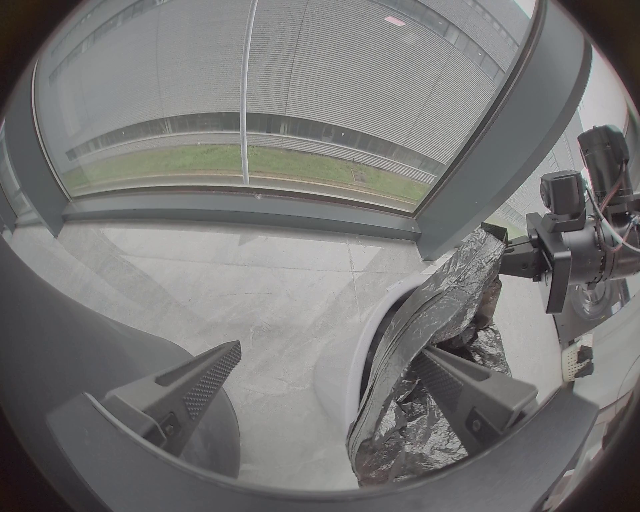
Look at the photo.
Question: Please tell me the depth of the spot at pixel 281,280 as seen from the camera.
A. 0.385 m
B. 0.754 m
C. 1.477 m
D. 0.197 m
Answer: A

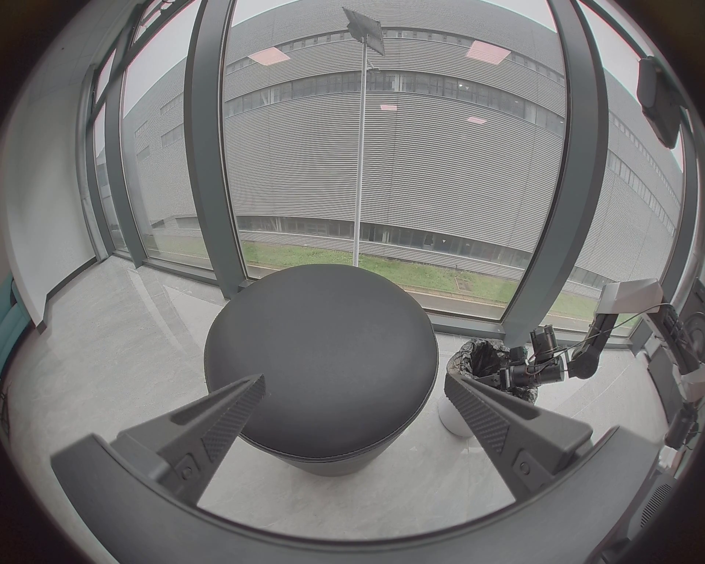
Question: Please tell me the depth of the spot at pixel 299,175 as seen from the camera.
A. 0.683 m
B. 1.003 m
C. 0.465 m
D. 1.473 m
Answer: A

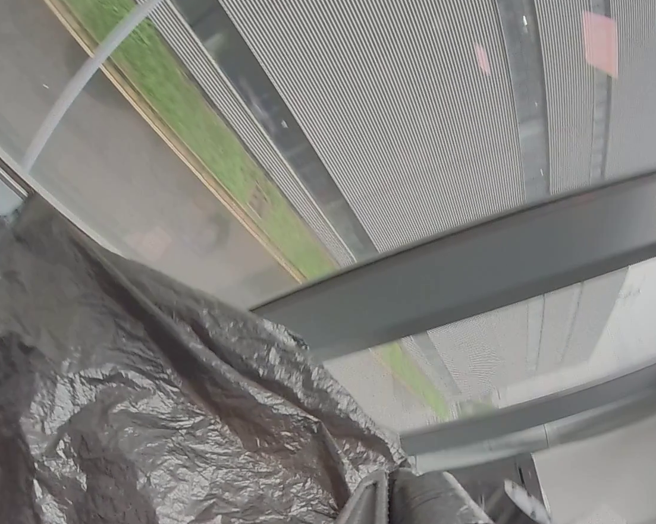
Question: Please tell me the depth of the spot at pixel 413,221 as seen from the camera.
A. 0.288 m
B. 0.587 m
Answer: B

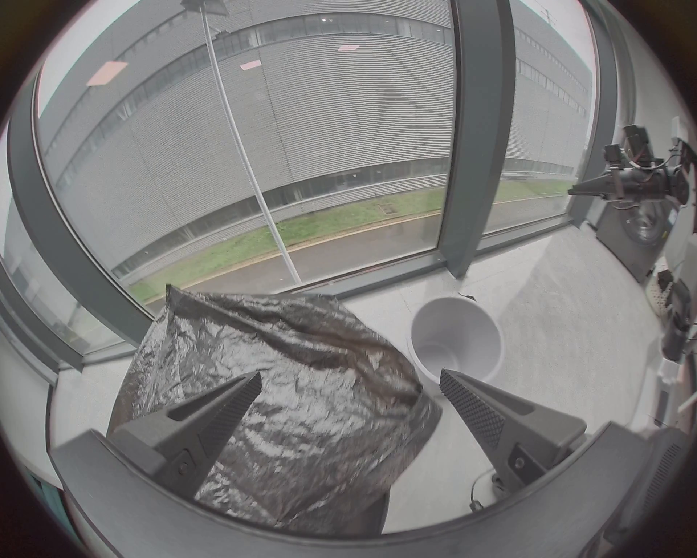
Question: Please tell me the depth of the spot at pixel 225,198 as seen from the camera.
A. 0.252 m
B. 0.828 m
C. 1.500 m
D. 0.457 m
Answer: D

